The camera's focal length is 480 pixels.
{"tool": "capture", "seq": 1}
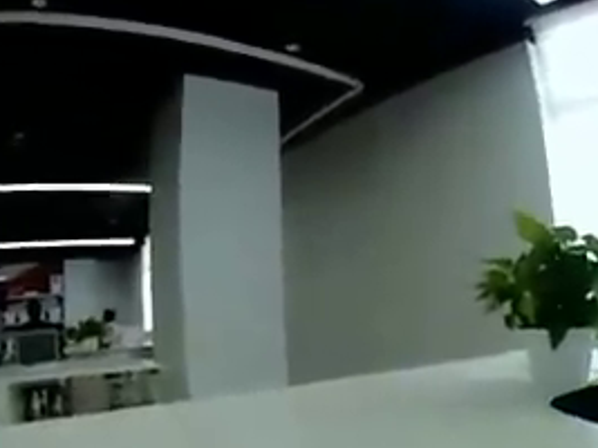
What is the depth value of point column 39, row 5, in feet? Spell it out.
six feet
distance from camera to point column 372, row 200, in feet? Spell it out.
eleven feet
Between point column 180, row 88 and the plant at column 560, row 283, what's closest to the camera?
the plant at column 560, row 283
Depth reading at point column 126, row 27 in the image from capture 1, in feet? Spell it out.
eight feet
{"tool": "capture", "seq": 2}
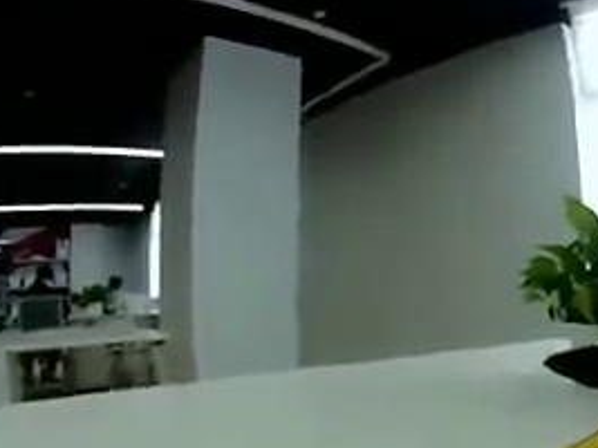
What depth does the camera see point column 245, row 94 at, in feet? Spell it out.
eight feet
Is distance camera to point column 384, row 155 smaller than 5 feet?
no
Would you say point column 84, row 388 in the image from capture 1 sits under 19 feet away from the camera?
yes
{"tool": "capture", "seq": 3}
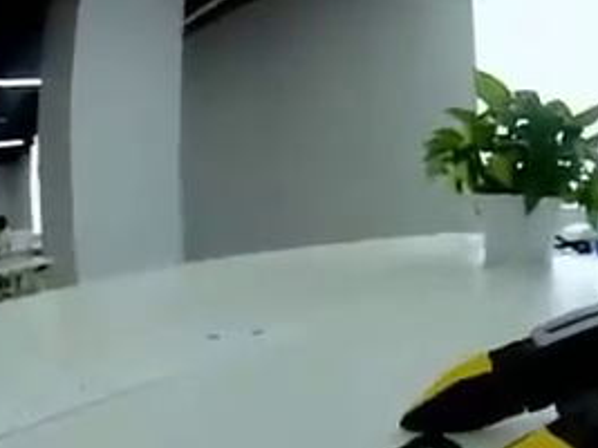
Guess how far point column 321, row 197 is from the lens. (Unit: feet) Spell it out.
nine feet
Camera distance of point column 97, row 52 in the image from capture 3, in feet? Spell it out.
seven feet
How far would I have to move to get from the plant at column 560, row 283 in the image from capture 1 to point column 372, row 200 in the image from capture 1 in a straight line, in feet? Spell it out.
eight feet
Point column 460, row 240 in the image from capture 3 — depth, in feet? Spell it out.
four feet
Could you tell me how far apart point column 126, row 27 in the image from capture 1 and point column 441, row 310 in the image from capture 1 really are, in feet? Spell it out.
eight feet
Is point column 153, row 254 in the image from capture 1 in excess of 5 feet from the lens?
yes
